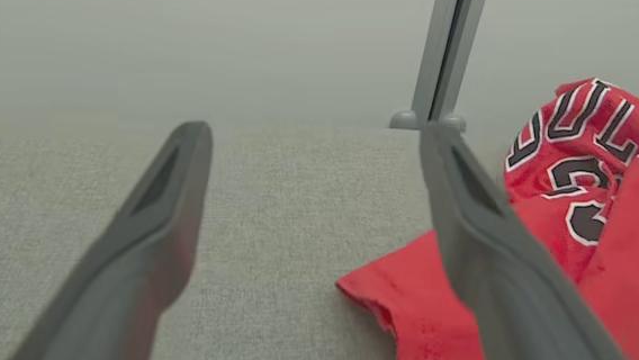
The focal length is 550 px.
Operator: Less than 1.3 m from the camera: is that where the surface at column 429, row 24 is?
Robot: Yes
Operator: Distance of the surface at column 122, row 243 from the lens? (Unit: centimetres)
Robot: 7.9
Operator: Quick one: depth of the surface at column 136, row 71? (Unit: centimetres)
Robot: 70.6
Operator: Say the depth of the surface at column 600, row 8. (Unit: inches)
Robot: 27.6
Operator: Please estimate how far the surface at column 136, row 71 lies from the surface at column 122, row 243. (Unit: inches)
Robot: 26.7
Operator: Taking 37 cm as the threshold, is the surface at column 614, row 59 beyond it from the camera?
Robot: Yes
